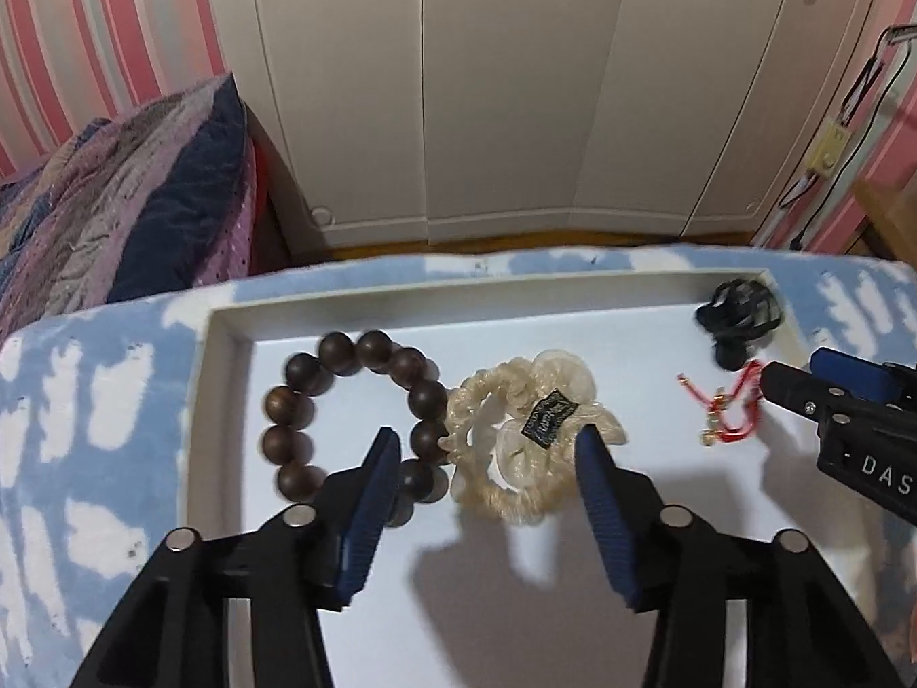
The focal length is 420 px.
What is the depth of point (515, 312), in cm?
22.4
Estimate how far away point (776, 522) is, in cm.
17.7
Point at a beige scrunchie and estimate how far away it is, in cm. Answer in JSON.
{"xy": [540, 475], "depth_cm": 16.4}
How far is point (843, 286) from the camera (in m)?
0.279
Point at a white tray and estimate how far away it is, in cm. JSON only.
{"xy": [487, 653], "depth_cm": 14.2}
